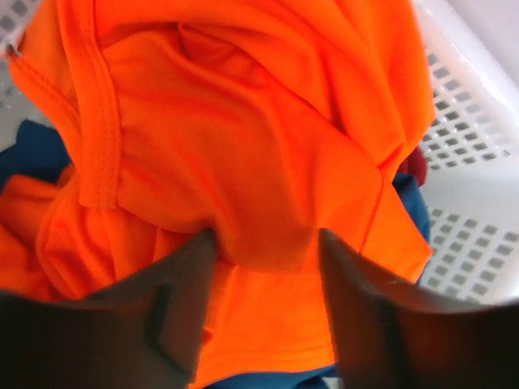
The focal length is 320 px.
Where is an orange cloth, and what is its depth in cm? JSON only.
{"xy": [262, 121], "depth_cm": 13.1}
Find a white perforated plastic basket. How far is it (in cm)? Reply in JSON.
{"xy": [471, 142], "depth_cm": 21.7}
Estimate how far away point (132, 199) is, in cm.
12.9
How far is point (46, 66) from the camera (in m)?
0.125
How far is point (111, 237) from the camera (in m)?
0.134
